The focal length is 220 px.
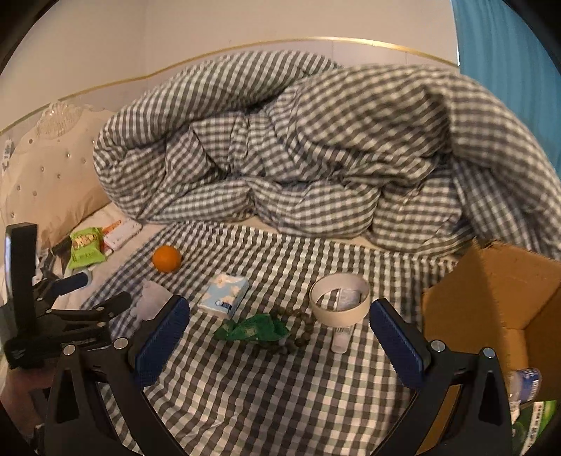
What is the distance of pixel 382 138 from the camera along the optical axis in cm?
29.4

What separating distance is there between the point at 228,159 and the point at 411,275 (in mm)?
426

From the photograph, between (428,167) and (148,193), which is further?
(148,193)

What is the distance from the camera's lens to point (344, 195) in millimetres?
379

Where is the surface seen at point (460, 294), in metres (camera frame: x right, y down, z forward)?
(0.183, 0.060, 0.159)

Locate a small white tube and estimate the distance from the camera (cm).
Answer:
[340, 340], 24.8 cm

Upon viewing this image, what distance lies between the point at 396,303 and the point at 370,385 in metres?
0.137

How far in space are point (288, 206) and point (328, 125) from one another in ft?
0.584

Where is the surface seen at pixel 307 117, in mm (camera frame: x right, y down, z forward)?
(44, -194, 317)

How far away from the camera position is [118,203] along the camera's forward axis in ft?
1.356

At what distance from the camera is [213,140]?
1.368ft

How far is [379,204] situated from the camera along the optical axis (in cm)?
37.0

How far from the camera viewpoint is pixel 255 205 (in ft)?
1.520

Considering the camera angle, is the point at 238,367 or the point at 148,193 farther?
the point at 148,193

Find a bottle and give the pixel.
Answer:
(525, 381)

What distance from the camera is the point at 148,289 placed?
278mm

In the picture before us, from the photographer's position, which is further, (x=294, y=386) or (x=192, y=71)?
(x=192, y=71)

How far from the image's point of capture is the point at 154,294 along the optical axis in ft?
0.913

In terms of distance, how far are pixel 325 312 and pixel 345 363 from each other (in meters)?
0.072
